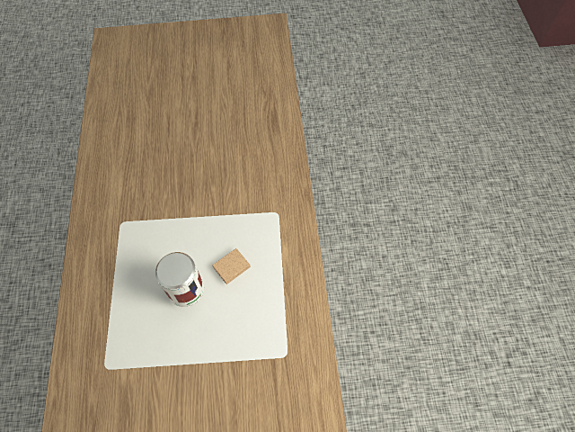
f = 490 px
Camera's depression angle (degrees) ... 61 degrees
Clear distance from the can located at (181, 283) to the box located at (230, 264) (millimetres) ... 33mm
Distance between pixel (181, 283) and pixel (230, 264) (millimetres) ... 143mm
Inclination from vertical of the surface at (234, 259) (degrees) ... 90 degrees
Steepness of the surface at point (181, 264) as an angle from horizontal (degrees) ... 0 degrees
